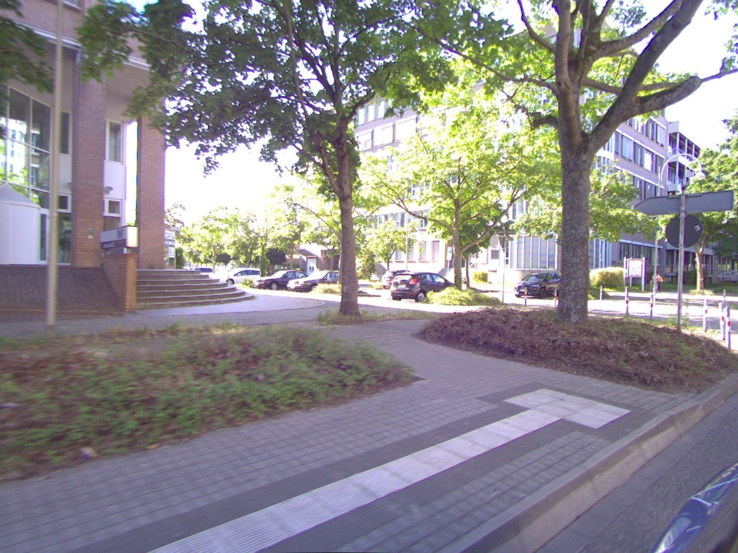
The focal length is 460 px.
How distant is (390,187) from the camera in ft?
63.7

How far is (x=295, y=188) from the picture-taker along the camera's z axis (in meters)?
27.8

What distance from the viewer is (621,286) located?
36382mm

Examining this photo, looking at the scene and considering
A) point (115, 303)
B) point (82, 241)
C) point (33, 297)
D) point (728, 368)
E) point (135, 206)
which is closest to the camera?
point (728, 368)

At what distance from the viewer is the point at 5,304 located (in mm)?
10054

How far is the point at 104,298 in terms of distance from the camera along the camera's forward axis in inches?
456

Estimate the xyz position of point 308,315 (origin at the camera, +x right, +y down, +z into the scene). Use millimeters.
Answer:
(-1528, 947, 11461)

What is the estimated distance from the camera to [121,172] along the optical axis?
2046 cm

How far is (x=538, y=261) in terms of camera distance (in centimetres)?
4297

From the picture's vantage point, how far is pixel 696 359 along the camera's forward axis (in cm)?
664

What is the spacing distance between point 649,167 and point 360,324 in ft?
183

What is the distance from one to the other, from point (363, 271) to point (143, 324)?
45.0 metres

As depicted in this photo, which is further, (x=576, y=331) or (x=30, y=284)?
(x=30, y=284)

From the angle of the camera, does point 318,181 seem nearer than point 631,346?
No

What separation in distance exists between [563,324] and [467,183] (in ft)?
51.5

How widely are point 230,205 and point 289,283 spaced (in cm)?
1586

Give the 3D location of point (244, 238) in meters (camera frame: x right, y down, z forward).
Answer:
(-16.17, -4.81, 58.55)

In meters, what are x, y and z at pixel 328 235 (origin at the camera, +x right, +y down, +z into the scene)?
(-4.19, -4.13, 47.33)

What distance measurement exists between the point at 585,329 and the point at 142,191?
54.2 ft

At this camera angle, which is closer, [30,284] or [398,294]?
[30,284]

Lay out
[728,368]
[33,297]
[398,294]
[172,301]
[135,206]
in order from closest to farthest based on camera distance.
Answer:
[728,368] → [33,297] → [172,301] → [135,206] → [398,294]

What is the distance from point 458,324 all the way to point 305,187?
68.8ft

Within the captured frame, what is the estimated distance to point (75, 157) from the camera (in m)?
13.7
